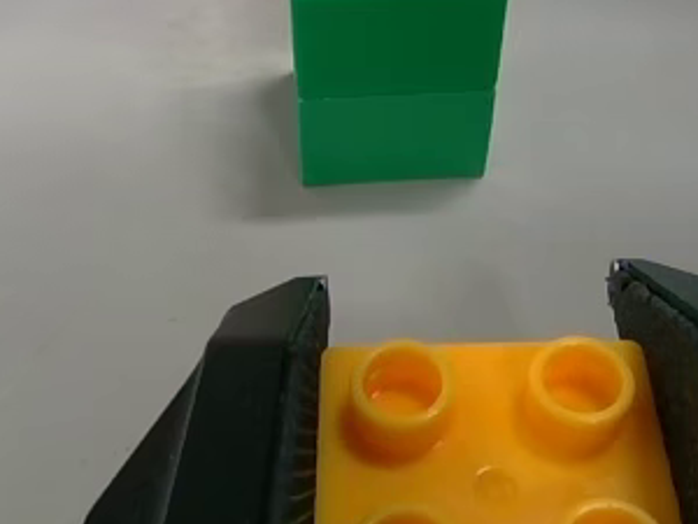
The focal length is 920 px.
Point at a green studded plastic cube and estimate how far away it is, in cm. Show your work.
Position in the image: (382, 136)
Edges: (300, 142), (490, 133)
Span in pixels = sqrt((490 - 300)^2 + (142 - 133)^2) = 190 px
True span ≈ 3.0 cm
Depth = focal length * true span / span in pixels = 920 * 3.0 / 190 = 14.5 cm
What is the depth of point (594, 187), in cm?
15.2
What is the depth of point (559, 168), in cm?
15.5
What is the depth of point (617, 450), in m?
0.08
